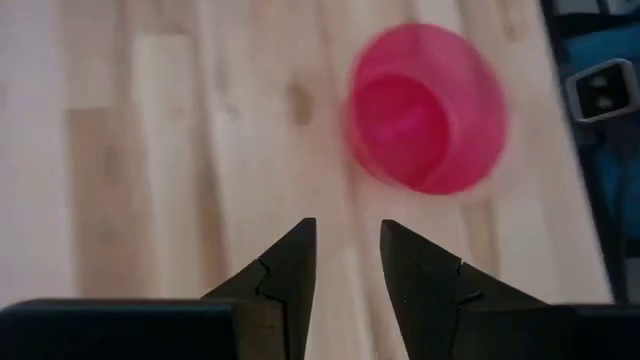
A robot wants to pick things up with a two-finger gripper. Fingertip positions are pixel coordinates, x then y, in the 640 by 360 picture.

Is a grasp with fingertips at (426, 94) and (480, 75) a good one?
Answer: Yes

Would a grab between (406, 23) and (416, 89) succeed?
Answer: Yes

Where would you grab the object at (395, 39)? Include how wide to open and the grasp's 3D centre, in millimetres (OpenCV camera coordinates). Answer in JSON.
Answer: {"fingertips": [[443, 146], [479, 194]], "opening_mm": 46, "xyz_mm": [106, -10, 245]}

